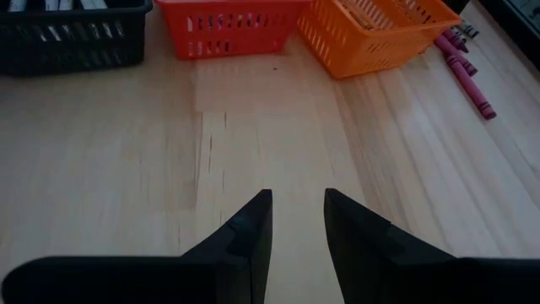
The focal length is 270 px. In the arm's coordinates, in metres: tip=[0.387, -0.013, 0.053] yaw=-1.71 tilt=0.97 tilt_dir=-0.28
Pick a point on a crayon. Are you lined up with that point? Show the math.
Crayon: at (478, 100)
Where the gripper would land if lowered vertically: (272, 242)
Error right in the image ≈ 0.197 m
Error up in the image ≈ 0.141 m
Image right, in the arm's axes = (cos(yaw), sin(yaw)) = (cos(-1.71), sin(-1.71)) = (-0.139, -0.990)
Image up, in the arm's axes = (-sin(yaw), cos(yaw)) = (0.990, -0.139)
Move = error right × image right + error up × image up = 0.197 × (-0.139, -0.990) + 0.141 × (0.990, -0.139) = (0.112, -0.215) m
Target = tip + move = (0.387, -0.013) + (0.112, -0.215) = (0.499, -0.228) m
Distance to move = √(0.112² + (-0.215)²) = 0.242 m
Lined up (within 0.02 m)? 0.242 ≥ 0.02, so no
